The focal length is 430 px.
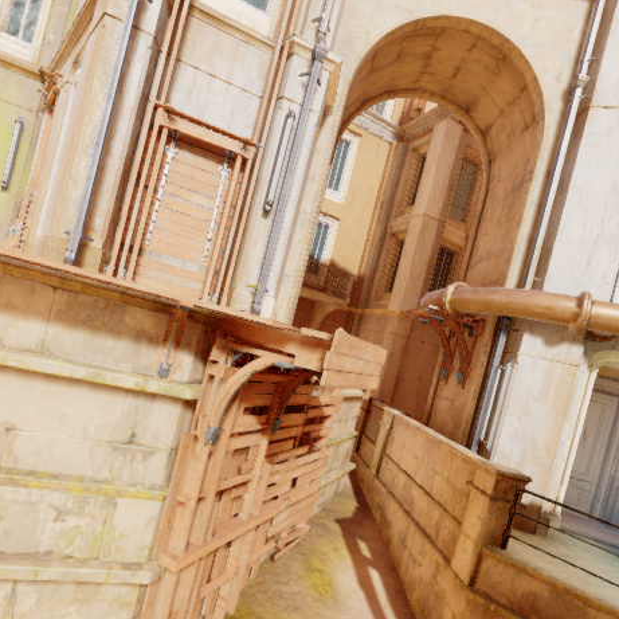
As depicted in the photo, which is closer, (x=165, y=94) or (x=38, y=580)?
(x=38, y=580)

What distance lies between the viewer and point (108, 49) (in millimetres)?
6477

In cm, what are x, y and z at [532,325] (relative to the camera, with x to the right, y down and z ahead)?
(412, 34, 809)

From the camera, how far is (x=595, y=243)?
814 cm

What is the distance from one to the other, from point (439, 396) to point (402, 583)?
14.2ft

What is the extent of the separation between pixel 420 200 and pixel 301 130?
38.3 ft

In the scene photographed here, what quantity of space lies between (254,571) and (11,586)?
164 inches

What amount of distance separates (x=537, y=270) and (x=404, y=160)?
13.1 metres

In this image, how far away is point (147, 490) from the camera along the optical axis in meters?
4.71

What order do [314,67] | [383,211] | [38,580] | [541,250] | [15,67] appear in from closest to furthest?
[38,580] < [314,67] < [541,250] < [15,67] < [383,211]

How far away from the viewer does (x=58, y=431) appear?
4514mm

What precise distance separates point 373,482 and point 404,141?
1551 centimetres

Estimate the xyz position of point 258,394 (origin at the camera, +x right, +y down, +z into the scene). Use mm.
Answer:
(-736, 1237, 6043)

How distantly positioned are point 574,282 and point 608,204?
1.57m

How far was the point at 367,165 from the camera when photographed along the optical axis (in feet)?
66.6

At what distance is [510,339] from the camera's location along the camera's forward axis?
8.53m

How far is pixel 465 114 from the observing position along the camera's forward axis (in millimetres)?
11589

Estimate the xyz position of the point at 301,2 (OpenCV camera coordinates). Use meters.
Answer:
(-0.15, -5.13, 7.83)

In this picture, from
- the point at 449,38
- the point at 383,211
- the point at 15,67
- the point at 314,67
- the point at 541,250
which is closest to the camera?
the point at 314,67

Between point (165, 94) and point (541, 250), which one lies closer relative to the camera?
point (165, 94)

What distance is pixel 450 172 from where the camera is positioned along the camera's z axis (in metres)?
17.9

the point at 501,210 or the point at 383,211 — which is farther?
the point at 383,211

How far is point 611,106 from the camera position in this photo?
846cm
